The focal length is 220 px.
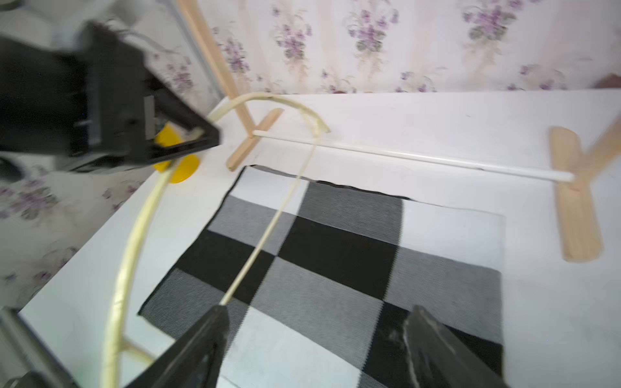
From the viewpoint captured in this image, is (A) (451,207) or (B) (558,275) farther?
(A) (451,207)

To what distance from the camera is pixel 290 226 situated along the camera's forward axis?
0.37 m

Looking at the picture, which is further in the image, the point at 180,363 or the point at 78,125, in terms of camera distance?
the point at 78,125

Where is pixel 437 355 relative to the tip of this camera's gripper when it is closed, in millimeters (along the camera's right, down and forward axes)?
(42, 1, -20)

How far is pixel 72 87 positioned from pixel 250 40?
25.21 inches

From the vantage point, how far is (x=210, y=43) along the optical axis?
1.342 feet

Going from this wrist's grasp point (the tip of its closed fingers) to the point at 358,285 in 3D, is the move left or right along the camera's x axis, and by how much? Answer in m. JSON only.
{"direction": "right", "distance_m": 0.061}

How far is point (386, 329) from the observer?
25.3 cm

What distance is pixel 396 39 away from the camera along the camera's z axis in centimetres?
49.7

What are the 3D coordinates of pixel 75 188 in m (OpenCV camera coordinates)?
(-0.558, -0.011, 0.510)

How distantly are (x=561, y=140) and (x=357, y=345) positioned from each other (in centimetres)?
42.5

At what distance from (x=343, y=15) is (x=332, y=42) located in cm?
5.9

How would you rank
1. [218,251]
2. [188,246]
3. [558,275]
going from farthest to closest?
[188,246], [218,251], [558,275]

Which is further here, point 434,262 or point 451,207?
point 451,207

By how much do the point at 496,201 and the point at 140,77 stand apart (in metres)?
0.42

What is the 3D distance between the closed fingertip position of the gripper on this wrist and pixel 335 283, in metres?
0.21

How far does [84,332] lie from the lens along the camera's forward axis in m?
0.36

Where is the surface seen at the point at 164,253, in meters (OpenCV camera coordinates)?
(-0.285, 0.109, 0.418)

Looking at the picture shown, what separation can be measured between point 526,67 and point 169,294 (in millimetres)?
772

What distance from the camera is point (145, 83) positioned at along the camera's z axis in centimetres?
13.5

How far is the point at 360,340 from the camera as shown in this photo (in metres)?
0.25

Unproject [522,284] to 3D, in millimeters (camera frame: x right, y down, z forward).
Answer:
(244, 99, 252)

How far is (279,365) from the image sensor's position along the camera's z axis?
0.26 m

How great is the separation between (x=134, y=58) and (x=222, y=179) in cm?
39.9

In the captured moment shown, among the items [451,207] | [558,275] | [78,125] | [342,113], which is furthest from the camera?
[342,113]

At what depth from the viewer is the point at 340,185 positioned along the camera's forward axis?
40.1 cm

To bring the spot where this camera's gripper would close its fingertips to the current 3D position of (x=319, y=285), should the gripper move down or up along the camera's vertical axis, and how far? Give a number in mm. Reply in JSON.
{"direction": "down", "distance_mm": 68}
